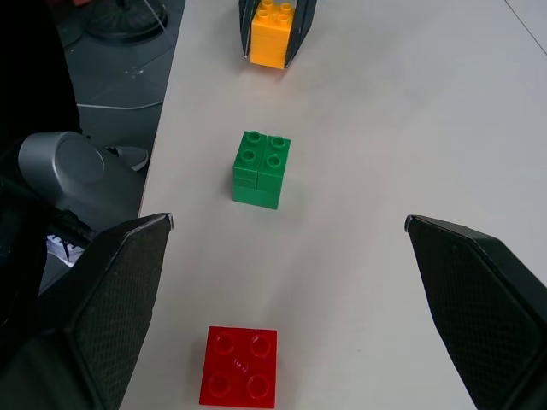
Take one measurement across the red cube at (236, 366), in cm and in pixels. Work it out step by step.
Real size ≈ 3.0 cm
Edges: (205, 365), (275, 369)
Apparent size = √((275 − 205)² + (369 − 365)²) = 70 px
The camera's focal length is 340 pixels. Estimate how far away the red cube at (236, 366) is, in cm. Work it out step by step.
Depth = focal length × real size ÷ apparent size = 340 × 3.0 ÷ 70 = 14.6 cm
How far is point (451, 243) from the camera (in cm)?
7.7
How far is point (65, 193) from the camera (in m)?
0.35
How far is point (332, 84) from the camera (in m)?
0.30
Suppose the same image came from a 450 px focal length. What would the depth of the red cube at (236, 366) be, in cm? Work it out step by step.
Depth = focal length × real size ÷ apparent size = 450 × 3.0 ÷ 70 = 19.3 cm
